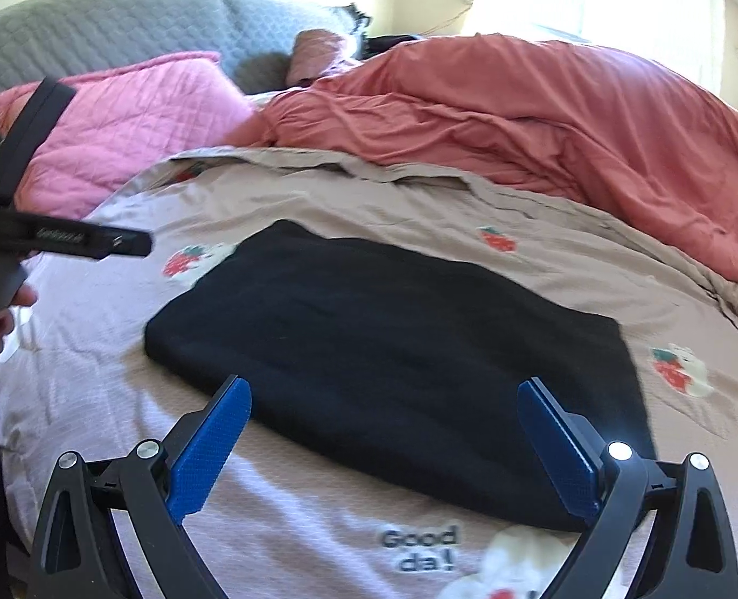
closer to camera: point 313,419 or point 517,174? Looks like point 313,419.
How distant is point 180,248 from point 265,536, in centimetres? A rough figure will do. My estimate is 36 cm.
What is the Euclidean distance between point 517,174 and point 313,419, in centimetres? A rough figure will do. Straight line: 58 cm.
Is point 180,248 set back farther from the camera than point 524,192? no
